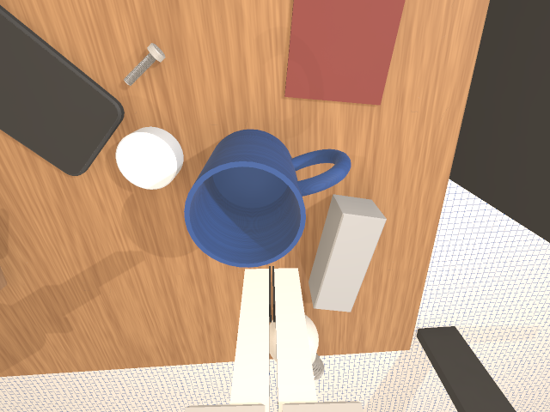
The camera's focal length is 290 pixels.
(1) From where this photo was taken, how far away is the cylinder at (x=149, y=158) (centimetres)? Just the number.
Solution: 21.0
(2) Depth reading at the mug at (x=254, y=198) (centimetres)? Just the number.
Solution: 24.6
(3) What's the depth to the tile at (x=341, y=49) (centimetres)? Just the number.
Solution: 19.8
(4) What distance separates the bolt at (x=145, y=63) from the camera (centimetres)? Just the number.
Solution: 19.4
(5) Tell me how far into the scene the block at (x=345, y=251) sits, measured from the camera. I need it in centimetres. Just the number.
Solution: 23.3
(6) As seen in the photo, which lies farther from the camera: pixel (x=514, y=346) or pixel (x=254, y=149)?
Solution: pixel (x=514, y=346)
(7) How far does the camera sit from pixel (x=156, y=86) (centimetres)? Just the number.
Solution: 20.8
(8) Please identify which of pixel (x=509, y=316) and pixel (x=120, y=240) is nearest the camera.
Solution: pixel (x=120, y=240)
